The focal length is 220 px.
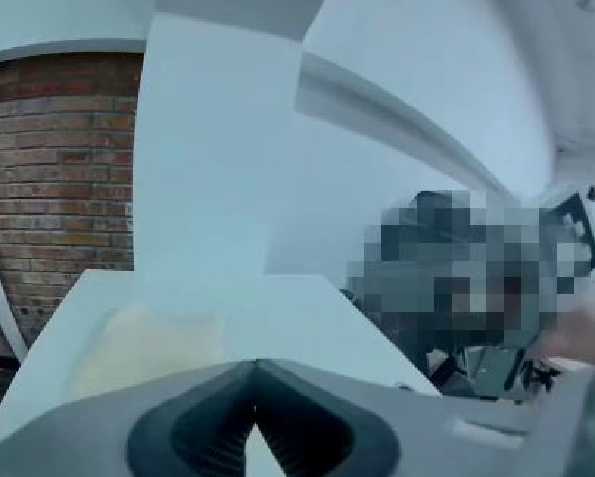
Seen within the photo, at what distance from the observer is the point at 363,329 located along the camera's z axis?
0.561 metres

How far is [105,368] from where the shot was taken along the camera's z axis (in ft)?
0.816

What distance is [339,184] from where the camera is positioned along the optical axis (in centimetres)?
98.8

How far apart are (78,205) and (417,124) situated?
1462mm

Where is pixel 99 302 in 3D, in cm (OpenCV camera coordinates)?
(-46.0, 14.8, 38.1)

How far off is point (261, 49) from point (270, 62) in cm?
4.3

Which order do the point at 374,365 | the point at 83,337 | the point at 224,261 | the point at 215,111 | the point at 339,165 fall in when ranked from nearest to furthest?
the point at 83,337, the point at 374,365, the point at 215,111, the point at 224,261, the point at 339,165

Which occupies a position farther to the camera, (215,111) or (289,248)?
(289,248)

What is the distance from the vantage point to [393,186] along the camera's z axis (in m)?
1.151

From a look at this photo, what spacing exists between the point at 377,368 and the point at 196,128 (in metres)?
0.719

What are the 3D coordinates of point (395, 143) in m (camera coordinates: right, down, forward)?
(0.493, -0.469, 1.054)

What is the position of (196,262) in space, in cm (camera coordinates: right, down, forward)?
(-30.4, 7.2, 62.1)

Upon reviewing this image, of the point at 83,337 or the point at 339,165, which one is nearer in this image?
the point at 83,337

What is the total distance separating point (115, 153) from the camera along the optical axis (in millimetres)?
557

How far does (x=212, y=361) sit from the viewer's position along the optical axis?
35.0 centimetres

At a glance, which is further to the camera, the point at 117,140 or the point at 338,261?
the point at 338,261

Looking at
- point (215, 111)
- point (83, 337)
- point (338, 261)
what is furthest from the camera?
point (338, 261)

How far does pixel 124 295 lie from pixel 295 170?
0.727 meters

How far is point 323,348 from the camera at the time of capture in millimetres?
463

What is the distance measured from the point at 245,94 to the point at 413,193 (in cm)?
108.3

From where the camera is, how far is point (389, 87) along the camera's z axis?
2.476 feet

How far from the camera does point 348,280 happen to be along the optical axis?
1259 millimetres

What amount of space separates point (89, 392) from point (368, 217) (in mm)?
1216
